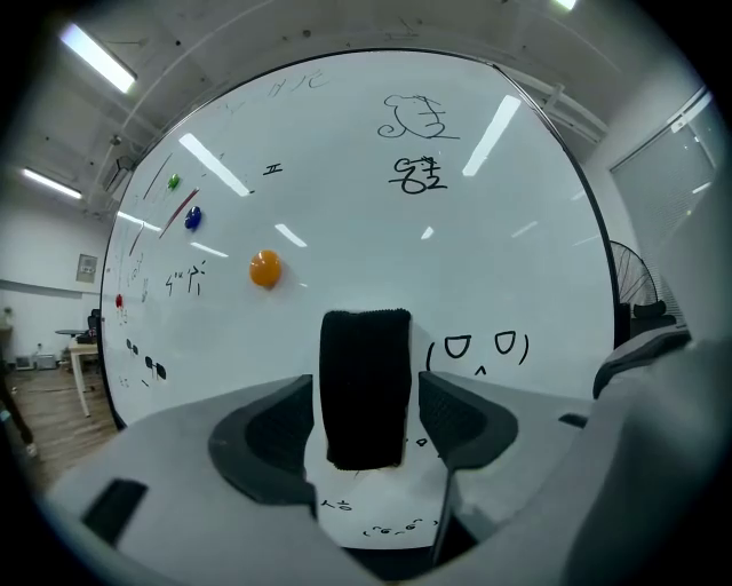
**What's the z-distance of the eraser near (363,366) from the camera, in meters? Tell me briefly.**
The eraser near (363,366) sits 0.085 meters from the camera.

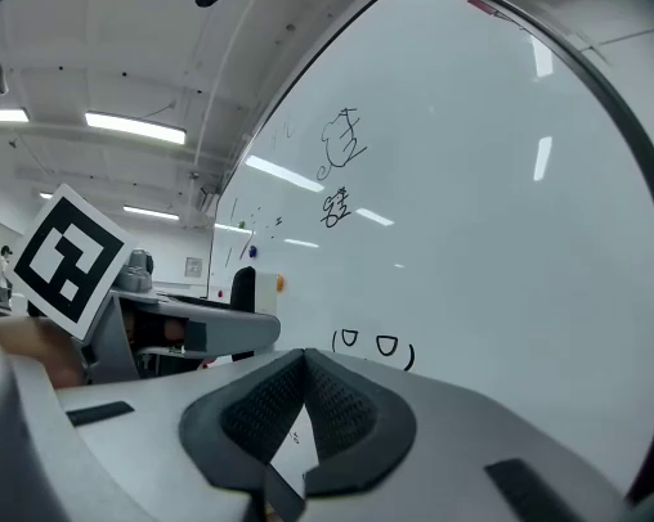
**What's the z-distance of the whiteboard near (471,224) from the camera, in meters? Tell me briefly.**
The whiteboard near (471,224) sits 0.123 meters from the camera.

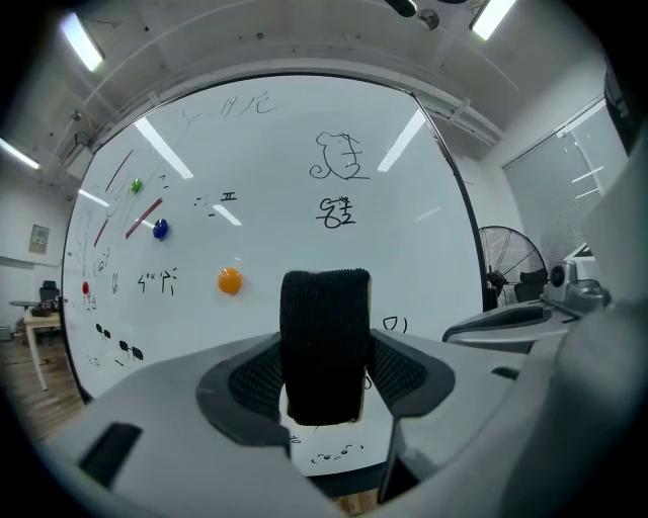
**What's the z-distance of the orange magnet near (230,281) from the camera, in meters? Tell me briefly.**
The orange magnet near (230,281) sits 0.157 meters from the camera.

